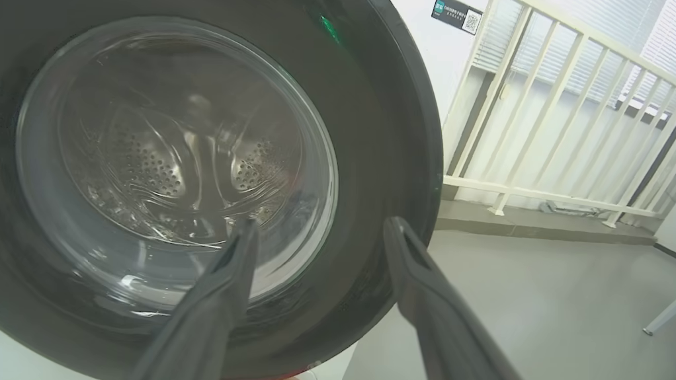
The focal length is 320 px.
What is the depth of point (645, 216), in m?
2.411
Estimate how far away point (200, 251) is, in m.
0.432
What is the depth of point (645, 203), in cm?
235.9
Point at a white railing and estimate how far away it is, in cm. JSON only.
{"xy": [607, 151], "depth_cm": 203.2}
